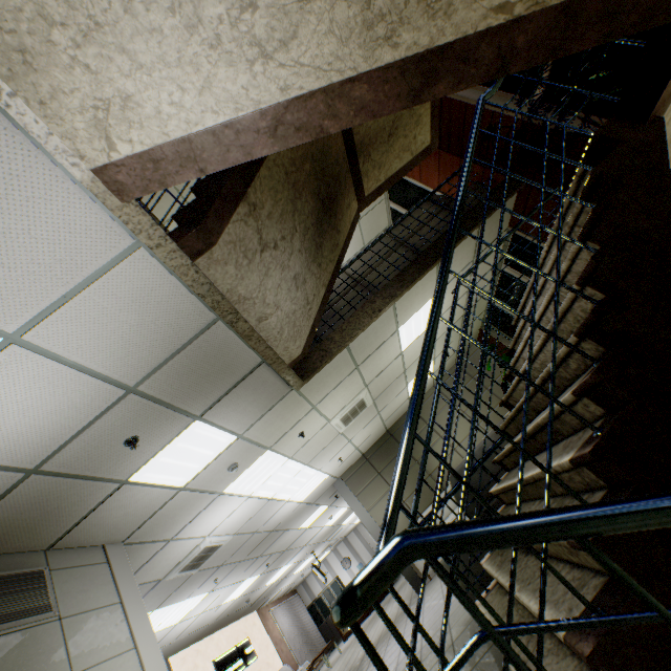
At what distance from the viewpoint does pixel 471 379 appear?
1023 cm

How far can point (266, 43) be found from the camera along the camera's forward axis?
4.72 feet

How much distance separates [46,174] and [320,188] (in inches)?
127

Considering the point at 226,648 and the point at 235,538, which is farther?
the point at 226,648

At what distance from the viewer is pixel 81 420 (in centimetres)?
283

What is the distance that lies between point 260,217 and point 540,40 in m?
2.52

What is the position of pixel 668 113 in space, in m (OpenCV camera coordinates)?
(2.28, -1.52, 2.30)

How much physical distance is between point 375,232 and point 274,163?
6595mm

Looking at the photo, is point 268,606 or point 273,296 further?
point 268,606

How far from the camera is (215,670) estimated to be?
10.7 meters

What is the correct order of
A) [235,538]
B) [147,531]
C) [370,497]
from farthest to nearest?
1. [370,497]
2. [235,538]
3. [147,531]

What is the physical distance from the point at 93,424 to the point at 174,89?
273 cm

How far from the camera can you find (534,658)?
3.94 ft

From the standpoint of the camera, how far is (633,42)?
2.02 metres

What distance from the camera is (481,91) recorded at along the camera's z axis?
522cm

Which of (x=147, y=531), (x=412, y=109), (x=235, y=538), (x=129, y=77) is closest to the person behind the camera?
(x=129, y=77)

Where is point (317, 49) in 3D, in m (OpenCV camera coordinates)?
(-0.08, -1.26, 1.48)

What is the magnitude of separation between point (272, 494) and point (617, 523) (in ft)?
23.5

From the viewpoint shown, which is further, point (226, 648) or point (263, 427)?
point (226, 648)

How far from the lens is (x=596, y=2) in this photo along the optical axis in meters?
1.47

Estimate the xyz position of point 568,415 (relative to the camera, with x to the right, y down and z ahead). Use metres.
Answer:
(1.33, 0.46, 1.91)

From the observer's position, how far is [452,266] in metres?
5.88

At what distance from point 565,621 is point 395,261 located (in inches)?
211
